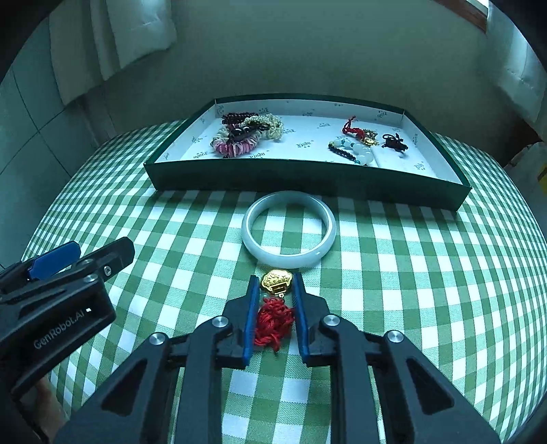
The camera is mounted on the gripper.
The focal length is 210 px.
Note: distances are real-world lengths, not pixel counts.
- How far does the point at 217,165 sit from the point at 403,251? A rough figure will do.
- About 16 cm.
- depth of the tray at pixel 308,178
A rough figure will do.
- About 17 cm.
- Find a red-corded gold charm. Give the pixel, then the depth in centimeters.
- 276,301, 11 cm
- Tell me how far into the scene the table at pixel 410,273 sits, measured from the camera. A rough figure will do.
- About 13 cm.
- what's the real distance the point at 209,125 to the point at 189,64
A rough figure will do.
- About 28 cm.
